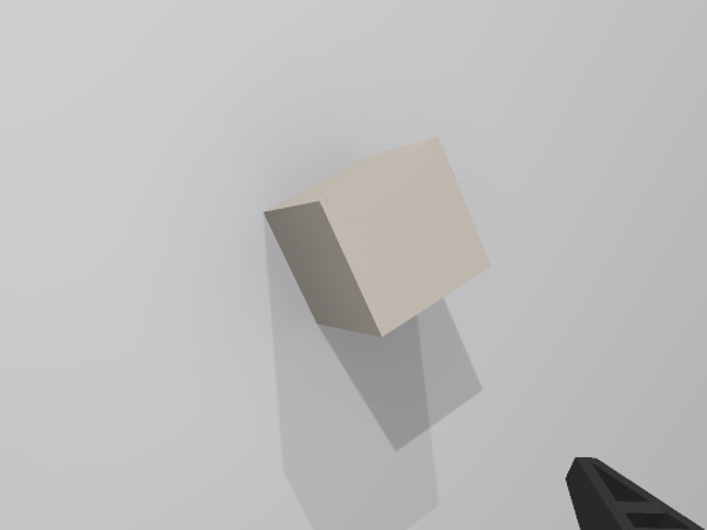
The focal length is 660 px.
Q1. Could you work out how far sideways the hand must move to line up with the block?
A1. 22 millimetres to the right to line up with the block.

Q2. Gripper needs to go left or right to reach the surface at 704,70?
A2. right

